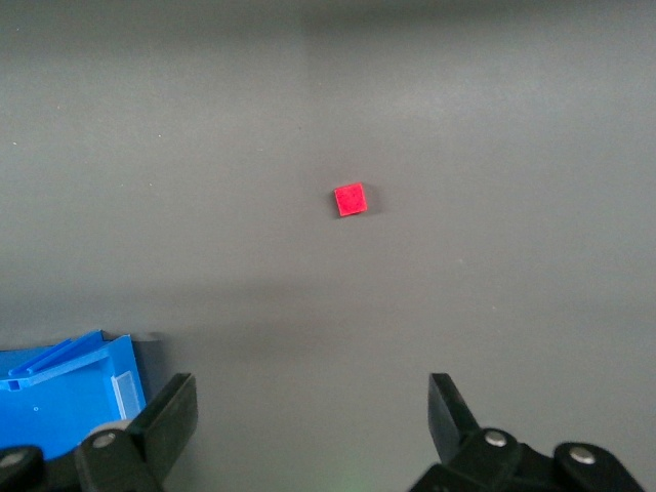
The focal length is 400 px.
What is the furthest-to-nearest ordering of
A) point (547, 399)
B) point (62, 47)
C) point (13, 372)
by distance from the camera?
point (547, 399) → point (62, 47) → point (13, 372)

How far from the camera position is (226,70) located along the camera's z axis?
52.6 cm

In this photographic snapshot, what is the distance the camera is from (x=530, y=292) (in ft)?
1.835

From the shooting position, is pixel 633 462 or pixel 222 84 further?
pixel 633 462

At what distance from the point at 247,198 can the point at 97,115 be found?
0.239 metres

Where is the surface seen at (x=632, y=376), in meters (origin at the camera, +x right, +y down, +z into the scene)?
(0.442, 0.189, 0.575)

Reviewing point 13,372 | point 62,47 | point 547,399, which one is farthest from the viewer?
point 547,399

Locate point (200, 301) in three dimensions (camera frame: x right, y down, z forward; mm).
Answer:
(-196, 82, 595)

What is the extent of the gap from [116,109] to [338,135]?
31.2 cm

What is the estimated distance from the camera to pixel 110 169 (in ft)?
1.855

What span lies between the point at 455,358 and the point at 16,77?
0.741m

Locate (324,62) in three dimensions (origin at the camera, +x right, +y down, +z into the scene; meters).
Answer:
(-0.008, -0.242, 0.515)

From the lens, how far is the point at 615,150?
1.681 ft

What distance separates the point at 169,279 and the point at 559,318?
571 millimetres

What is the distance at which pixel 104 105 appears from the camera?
21.54 inches

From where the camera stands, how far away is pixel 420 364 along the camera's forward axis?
1.943ft

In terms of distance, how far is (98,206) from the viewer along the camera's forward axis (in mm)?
578

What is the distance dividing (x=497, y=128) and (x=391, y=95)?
146 millimetres

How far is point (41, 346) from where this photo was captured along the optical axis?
24.80 inches

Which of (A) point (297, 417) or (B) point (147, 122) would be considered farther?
(A) point (297, 417)

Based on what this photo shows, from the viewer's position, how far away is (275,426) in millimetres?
631

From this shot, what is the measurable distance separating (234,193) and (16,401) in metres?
0.508

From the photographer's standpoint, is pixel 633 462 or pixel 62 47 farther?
pixel 633 462
